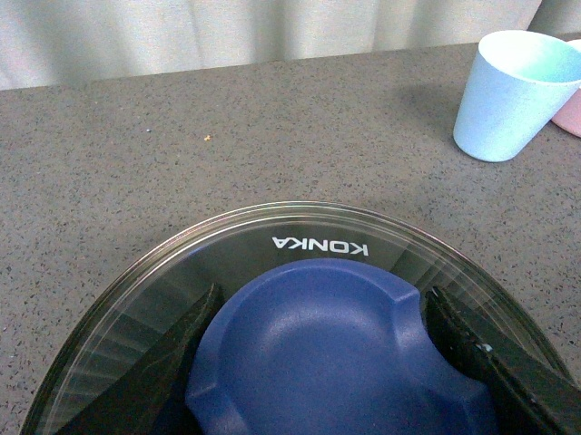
I'm checking: point (109, 141) further than 25 in from the camera? True or false? -> False.
Need depth of point (169, 251) from the camera. A rough figure will do. -> It's roughly 5 in from the lens.
Tell me by how much point (388, 156) is farther from the camera than point (155, 290). A rough figure will do. -> Looks like 7 in.
Point (417, 125) is how far from the camera? A rough figure will do. -> About 13 in from the camera.
Camera distance of point (353, 178)? A rough figure will do. -> The depth is 12 in.
